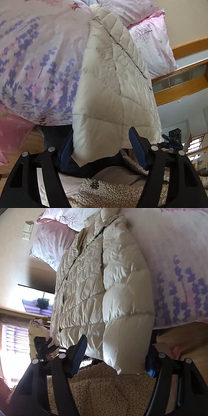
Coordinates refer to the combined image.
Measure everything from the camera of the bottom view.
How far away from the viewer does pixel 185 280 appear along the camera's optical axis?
0.065 metres

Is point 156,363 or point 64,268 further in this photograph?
point 64,268

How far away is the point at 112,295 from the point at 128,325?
38 millimetres

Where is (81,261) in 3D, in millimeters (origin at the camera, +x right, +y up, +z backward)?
(-55, 122, -213)

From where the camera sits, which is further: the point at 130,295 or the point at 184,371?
the point at 130,295

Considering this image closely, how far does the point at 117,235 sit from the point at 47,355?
570 millimetres

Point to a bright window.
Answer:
(16,336)

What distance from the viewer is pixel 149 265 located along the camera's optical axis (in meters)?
0.099

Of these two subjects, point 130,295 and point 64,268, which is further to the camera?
point 64,268

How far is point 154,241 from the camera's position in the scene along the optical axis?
0.094m

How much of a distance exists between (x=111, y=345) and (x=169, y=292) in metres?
0.076

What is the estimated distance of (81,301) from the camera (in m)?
0.182

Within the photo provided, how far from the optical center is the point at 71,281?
0.251 meters

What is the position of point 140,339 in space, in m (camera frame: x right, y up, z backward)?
(0.032, -0.024, -0.078)

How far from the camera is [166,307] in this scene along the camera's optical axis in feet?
0.262

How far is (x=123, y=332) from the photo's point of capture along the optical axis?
0.271 feet

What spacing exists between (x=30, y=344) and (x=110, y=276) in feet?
3.451

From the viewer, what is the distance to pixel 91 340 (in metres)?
0.135
